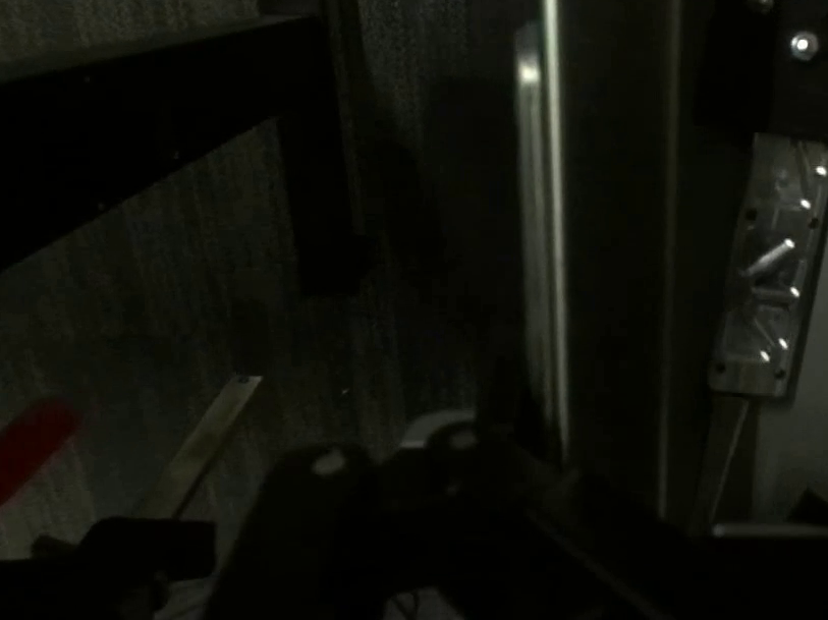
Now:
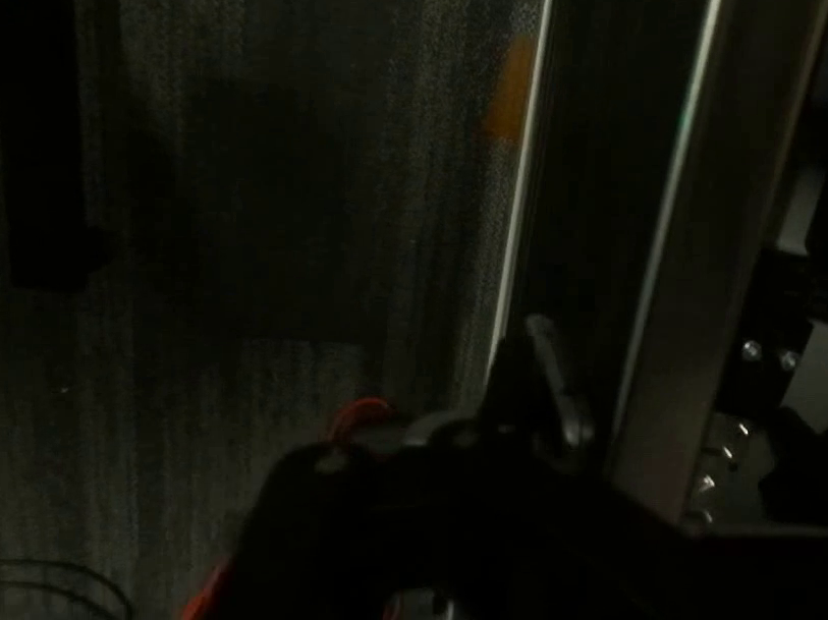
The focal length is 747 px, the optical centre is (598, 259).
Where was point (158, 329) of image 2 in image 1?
[417, 326]
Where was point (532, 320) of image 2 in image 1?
moved
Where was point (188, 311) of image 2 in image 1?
[442, 306]
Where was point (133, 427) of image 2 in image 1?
[404, 421]
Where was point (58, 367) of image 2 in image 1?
[338, 370]
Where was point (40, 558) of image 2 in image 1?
hidden
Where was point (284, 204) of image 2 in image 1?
[516, 192]
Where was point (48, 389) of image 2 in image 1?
[332, 391]
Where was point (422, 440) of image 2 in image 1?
on the gripper
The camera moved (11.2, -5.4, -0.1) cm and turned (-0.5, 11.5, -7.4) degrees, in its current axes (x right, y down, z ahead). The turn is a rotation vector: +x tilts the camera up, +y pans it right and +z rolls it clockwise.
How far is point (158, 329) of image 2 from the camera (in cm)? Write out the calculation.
Same point in image 1: (417, 326)
Lens distortion: small
Corrected for the turn = (417, 326) rotated by (0.5, -11.5, 7.4) degrees = (241, 288)
Parallax in x = 241 - 158 = 83 px
Pixels from centre = 241 - 598 = -357 px
Depth = (focal length × move right - pixels from centre × move ahead) / parallax = (747 × 11.2 - (-357) × (-0.1)) / 83 = (8366.4 - 35.7) / 83 = 8330.7 / 83 = 100.4 cm
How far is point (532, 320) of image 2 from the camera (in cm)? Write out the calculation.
Same point in image 1: it moved, so can't triangulate
Estimated depth ≈ 14.2 cm
